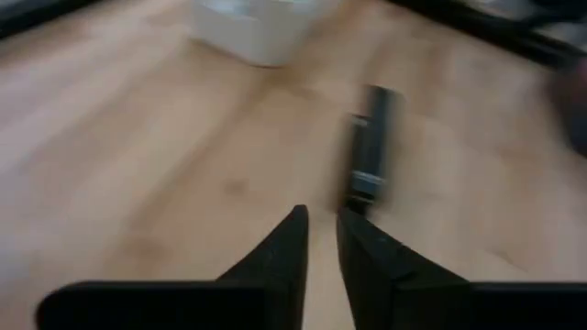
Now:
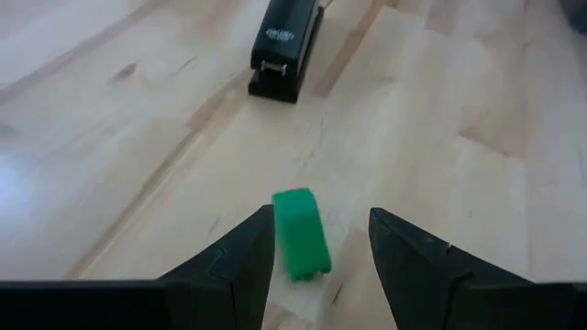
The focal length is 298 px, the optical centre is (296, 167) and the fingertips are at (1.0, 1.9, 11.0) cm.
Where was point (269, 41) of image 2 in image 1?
[358, 181]
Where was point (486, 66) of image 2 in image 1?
[507, 183]
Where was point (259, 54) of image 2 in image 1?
[351, 190]
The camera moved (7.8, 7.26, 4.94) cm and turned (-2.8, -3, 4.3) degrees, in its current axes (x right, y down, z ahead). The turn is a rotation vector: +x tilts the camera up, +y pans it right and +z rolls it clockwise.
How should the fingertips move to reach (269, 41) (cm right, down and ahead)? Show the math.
In image 1: (358, 181)
Lens distortion: small
Without the rotation = (358, 181) rotated by (2.8, 3, -4.3) degrees = (375, 161)
Disparity in y = 161 − 41 = 120 px
Pixels from centre = 161 − 167 = -6 px
Depth = (focal length × move down − pixels from centre × move ahead) ÷ disparity = (298 × 7.26 − (-6) × 4.94) ÷ 120 = (2163.48 − (-29.64)) ÷ 120 = 2193.12 ÷ 120 = 18.3 cm
Right of the camera = (x − centre x) × depth ÷ focal length = (269 − 296) × 18.3 ÷ 298 = -1.7 cm
Down from the camera = (y − centre y) × depth ÷ focal length = (41 − 167) × 18.3 ÷ 298 = -7.7 cm
Offset = (right, down, depth) − fingertips = (-1.7, -7.7, 18.3) − (1.0, 1.9, 11.0) = (-2.7, -9.6, 7.3) cm
Between the fingers? no
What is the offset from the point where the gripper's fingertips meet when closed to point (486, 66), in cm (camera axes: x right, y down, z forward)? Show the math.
In image 1: (507, 183)
Lens distortion: small
Without the rotation = (507, 183) rotated by (2.8, 3, -4.3) degrees = (531, 152)
Disparity in y = 152 − 66 = 86 px
Pixels from centre = 152 − 167 = -15 px
Depth = (focal length × move down − pixels from centre × move ahead) ÷ disparity = (298 × 7.26 − (-15) × 4.94) ÷ 86 = (2163.48 − (-74.1)) ÷ 86 = 2237.58 ÷ 86 = 26.0 cm
Right of the camera ≈ 16.9 cm
Down from the camera ≈ -8.9 cm
Offset = (right, down, depth) − fingertips = (16.9, -8.9, 26.0) − (1.0, 1.9, 11.0) = (15.9, -10.8, 15.0) cm
Between the fingers? no
